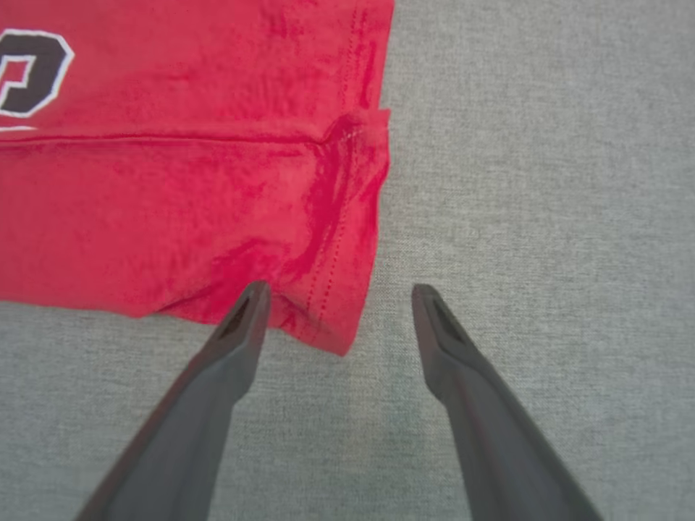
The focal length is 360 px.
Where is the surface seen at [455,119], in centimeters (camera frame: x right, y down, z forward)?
(4.4, -5.8, 14.8)

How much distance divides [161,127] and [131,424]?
115mm

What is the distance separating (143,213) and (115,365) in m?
0.059

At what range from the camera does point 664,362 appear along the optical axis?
0.462ft

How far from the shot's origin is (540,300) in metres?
0.140

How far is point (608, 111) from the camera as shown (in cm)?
15.5

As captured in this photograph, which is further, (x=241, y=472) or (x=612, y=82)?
(x=612, y=82)

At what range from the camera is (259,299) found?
3.86 inches

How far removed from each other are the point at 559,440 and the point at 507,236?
0.257 feet

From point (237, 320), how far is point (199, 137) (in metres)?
0.086

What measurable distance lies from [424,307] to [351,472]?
7.6cm

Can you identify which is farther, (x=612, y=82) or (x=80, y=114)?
(x=612, y=82)

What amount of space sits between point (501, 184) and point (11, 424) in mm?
212

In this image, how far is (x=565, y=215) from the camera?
0.145 meters

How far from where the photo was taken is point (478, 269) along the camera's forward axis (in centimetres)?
14.0

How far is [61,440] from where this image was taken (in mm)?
125

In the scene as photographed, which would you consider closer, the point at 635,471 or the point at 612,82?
the point at 635,471

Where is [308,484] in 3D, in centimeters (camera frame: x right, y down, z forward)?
(-1.4, 8.1, 12.8)

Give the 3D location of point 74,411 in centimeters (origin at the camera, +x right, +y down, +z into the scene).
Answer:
(-10.3, 5.7, 12.6)

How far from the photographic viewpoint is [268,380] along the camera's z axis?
0.131 metres

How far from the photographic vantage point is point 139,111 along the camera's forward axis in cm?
13.8
